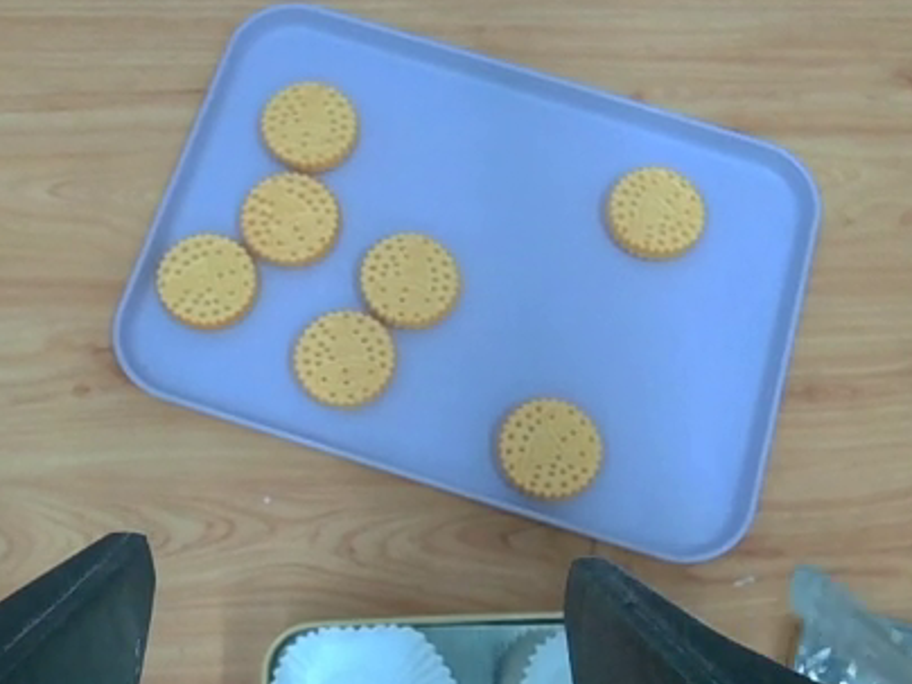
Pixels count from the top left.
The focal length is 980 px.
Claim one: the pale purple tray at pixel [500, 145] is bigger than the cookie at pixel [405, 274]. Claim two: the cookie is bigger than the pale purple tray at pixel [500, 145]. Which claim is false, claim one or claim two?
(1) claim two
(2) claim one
1
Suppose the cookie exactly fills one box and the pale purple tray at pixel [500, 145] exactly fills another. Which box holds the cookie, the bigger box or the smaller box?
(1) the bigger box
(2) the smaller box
2
